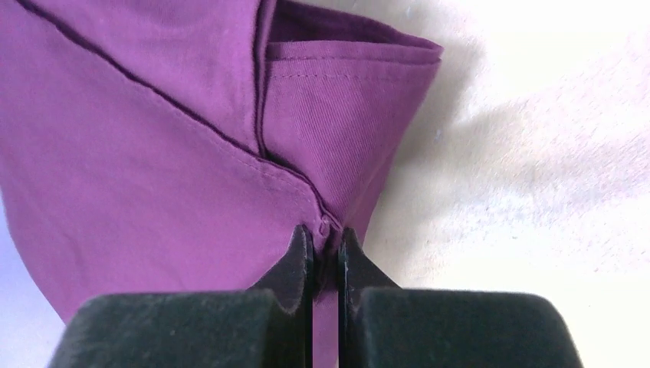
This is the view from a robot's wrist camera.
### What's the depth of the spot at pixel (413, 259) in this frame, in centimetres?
19.8 centimetres

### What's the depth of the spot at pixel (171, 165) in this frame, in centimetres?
18.5 centimetres

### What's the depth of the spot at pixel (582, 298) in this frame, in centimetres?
15.6 centimetres

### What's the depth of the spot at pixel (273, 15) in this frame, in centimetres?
13.3 centimetres

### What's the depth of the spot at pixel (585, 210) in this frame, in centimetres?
14.4 centimetres

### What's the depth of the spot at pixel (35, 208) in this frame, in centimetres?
29.1 centimetres

